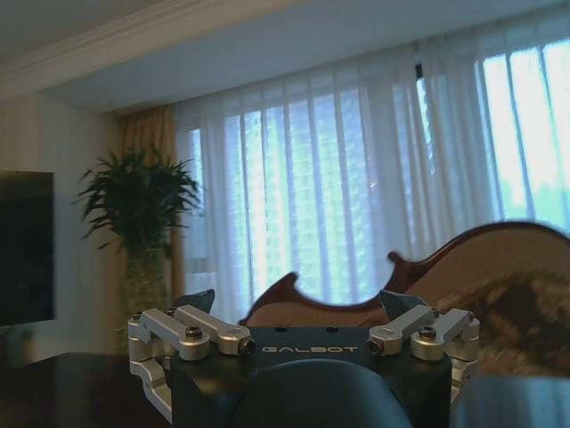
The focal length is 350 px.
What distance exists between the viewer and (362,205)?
2.333 metres

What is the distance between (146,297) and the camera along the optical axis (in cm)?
202.0

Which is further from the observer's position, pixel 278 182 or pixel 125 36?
pixel 278 182

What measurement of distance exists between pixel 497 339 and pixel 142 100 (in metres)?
2.605

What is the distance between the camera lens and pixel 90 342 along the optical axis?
100.61 inches

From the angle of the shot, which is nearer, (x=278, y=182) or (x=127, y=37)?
(x=127, y=37)

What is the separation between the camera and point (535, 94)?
202.0cm

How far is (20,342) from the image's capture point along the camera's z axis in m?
2.183

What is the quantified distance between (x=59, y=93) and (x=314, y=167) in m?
1.817

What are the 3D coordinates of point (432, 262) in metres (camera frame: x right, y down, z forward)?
(0.701, 0.216, 1.616)

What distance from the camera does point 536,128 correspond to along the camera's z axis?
2.006 metres

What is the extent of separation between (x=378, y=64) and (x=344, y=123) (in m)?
0.454

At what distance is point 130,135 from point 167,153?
418 mm

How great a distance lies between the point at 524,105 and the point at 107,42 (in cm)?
250.0

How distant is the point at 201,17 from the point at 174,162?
3.979 feet

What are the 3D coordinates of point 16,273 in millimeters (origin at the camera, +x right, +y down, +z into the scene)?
(-1548, 334, 2014)

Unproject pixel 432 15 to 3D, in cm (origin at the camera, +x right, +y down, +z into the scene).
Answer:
(79.8, -106.1, 182.9)

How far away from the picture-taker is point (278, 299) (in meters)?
1.881

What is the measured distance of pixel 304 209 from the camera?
97.40 inches

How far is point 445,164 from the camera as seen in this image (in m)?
2.179
